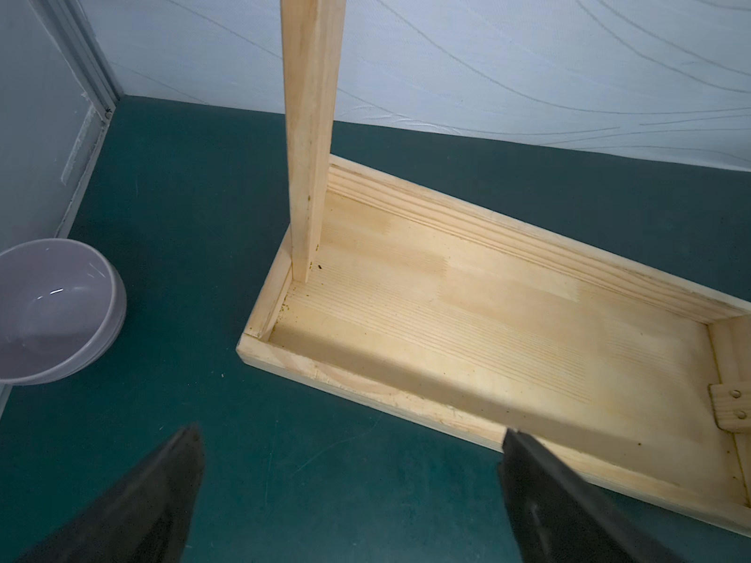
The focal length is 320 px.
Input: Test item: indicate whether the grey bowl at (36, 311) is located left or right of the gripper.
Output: Left.
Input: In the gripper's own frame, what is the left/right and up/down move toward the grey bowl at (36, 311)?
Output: 29.6 cm to the left, 7.6 cm down.
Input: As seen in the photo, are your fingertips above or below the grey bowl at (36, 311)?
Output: Below.
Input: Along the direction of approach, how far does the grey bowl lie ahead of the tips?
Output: 18.5 cm.
